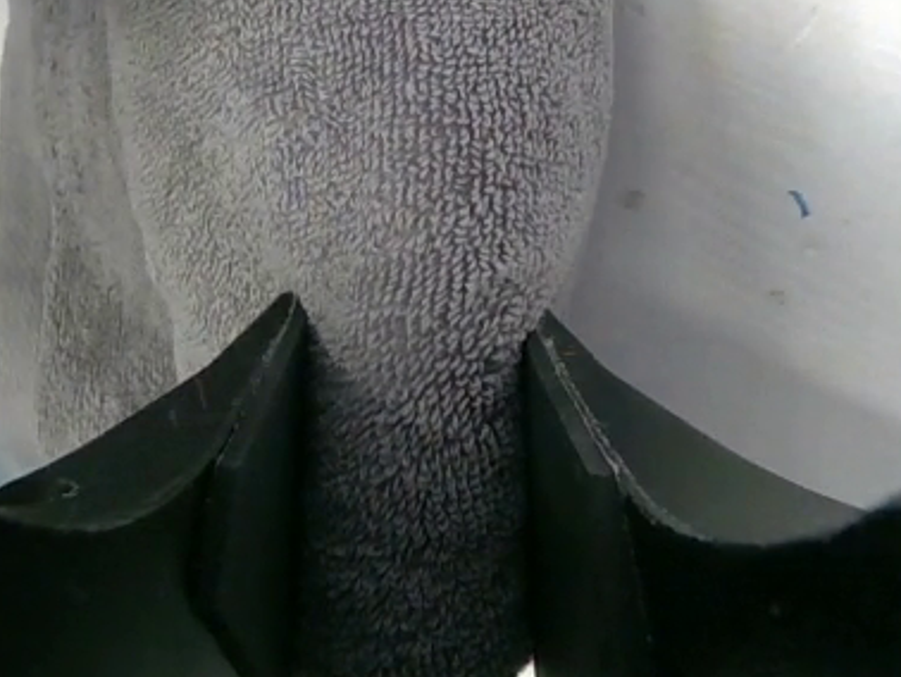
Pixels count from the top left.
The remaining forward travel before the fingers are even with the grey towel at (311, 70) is 0.019 m.
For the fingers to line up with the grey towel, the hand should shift 0.015 m left.
